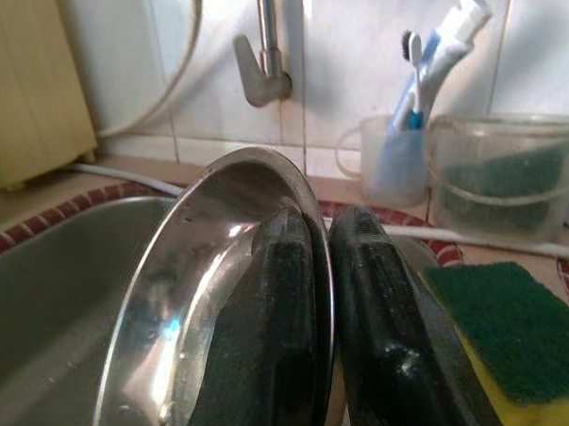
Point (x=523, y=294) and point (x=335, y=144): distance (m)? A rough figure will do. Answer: 0.26 m
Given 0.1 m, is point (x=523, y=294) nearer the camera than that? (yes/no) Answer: no
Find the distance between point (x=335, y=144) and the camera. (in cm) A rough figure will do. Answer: 43 cm
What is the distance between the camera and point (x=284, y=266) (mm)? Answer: 70 mm
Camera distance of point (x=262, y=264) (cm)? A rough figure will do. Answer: 7 cm
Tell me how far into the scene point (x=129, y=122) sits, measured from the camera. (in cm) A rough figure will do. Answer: 51 cm
